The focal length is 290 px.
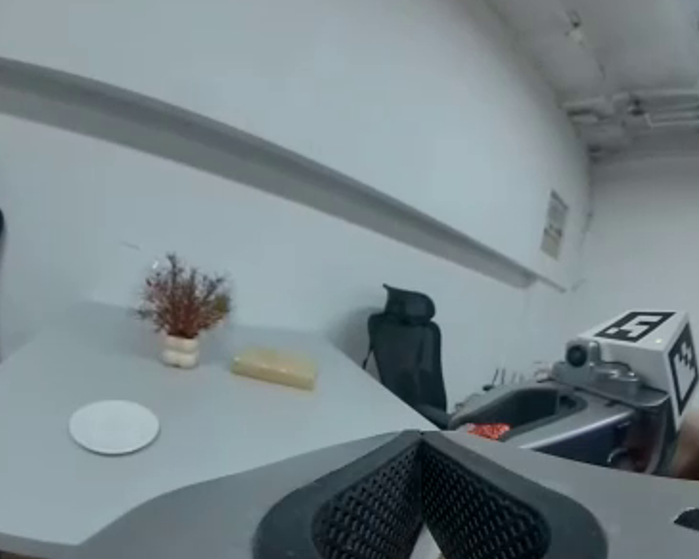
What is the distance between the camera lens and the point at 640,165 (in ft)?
6.62

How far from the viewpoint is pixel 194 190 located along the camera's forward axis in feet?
3.59

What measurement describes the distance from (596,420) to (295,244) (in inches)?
50.42

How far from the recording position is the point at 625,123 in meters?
1.81

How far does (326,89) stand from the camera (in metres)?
1.12

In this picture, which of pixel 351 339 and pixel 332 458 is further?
pixel 351 339

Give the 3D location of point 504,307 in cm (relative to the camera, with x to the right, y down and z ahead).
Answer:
(126.5, 22.6, 213.4)

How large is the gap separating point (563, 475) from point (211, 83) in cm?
128.5

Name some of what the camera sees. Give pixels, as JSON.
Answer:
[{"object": "plate", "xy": [113, 425]}]

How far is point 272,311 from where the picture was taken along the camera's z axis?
130.5cm

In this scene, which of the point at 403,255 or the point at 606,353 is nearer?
the point at 606,353

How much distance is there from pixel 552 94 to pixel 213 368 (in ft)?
10.23

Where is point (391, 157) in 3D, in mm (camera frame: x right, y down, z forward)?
(185, -579, 1307)

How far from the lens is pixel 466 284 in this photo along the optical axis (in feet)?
6.16

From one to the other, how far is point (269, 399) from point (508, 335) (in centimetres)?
221.2

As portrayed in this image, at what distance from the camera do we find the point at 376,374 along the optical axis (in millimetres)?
1301

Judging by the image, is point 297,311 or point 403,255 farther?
point 403,255

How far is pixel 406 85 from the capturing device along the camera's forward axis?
1286mm
